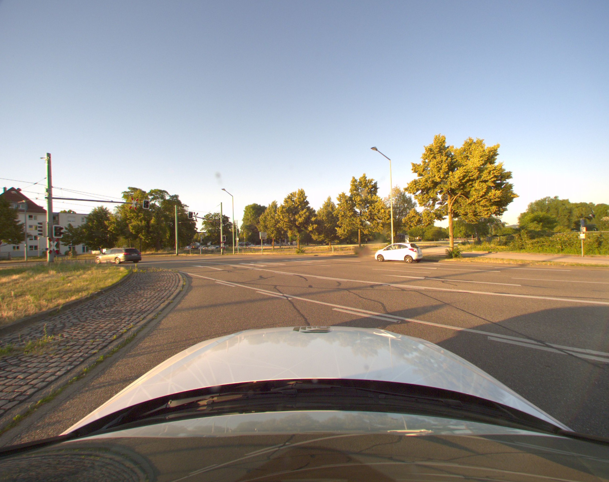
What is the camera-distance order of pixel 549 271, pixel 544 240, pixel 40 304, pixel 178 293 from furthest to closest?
pixel 544 240, pixel 549 271, pixel 178 293, pixel 40 304

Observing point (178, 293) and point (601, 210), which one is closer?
point (178, 293)

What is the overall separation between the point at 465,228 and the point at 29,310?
184 feet

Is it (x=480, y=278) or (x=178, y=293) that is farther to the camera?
(x=480, y=278)

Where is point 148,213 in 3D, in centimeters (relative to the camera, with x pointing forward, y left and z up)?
(3924, 2760, 440)

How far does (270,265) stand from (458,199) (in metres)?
17.1

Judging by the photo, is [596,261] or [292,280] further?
[596,261]

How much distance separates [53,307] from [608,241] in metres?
32.8

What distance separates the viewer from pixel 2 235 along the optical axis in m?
34.1

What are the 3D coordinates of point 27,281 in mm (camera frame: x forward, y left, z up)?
(9175, 11316, -1659)

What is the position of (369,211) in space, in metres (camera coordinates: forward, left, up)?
(25.20, -6.76, 3.07)

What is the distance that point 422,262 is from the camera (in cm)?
1662

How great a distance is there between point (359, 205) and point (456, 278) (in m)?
16.7

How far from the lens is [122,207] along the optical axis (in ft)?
129

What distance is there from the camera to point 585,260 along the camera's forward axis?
14912 millimetres

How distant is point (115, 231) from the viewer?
125 ft

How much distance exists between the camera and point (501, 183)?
58.3 feet

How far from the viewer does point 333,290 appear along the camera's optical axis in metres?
7.34

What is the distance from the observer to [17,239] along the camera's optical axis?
119 feet

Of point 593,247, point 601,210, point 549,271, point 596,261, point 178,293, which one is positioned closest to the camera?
point 178,293

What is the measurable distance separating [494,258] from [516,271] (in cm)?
721

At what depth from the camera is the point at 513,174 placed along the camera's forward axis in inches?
707

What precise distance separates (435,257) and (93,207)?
61.3 meters
